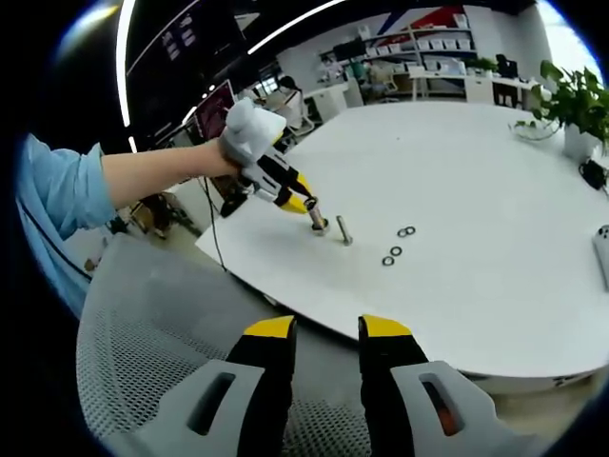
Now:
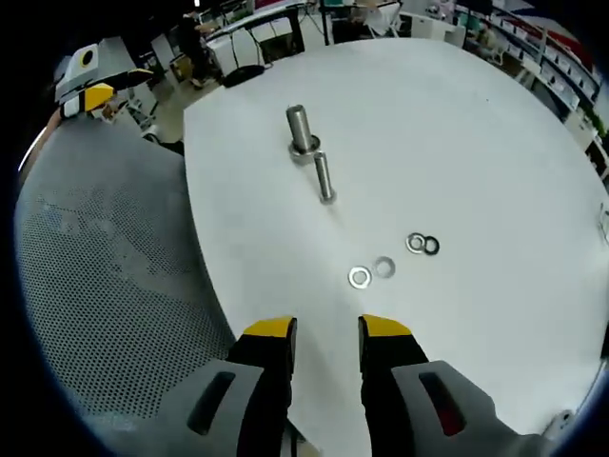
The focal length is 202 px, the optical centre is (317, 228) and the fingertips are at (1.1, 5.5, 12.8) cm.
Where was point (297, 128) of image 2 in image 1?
[314, 214]
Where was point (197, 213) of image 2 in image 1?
[267, 291]
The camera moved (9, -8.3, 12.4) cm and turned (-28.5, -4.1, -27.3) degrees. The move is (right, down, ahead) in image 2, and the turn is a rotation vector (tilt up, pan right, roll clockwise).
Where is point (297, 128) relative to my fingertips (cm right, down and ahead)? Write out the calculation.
Match in image 1: (314, 214)
Lens distortion: small
Without the rotation = (314, 214) rotated by (28.5, 4.1, 27.3) degrees = (364, 108)
Shift in x = 364 − 297 = 67 px
Pixels from centre = 364 − 317 = 47 px
Depth = (focal length × move right − pixels from centre × move ahead) ÷ shift = (202 × 9 − 47 × 12.4) ÷ 67 = (1818 − 582.8) ÷ 67 = 1235.2 ÷ 67 = 18.4 cm
Right of the camera ≈ -2.1 cm
Down from the camera ≈ -10.0 cm
Offset = (right, down, depth) − fingertips = (-2.1, -10.0, 18.4) − (1.1, 5.5, 12.8) = (-3.2, -15.5, 5.6) cm
Between the fingers? no
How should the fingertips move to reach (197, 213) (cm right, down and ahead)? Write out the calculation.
Match in image 1: (267, 291)
Lens distortion: too large to triangulate
Depth ≈ 22.2 cm
Right of the camera ≈ -15.3 cm
Down from the camera ≈ -1.8 cm
Offset = (right, down, depth) − fingertips = (-15.3, -1.8, 22.2) − (1.1, 5.5, 12.8) = (-16.4, -7.3, 9.4) cm
Between the fingers? no
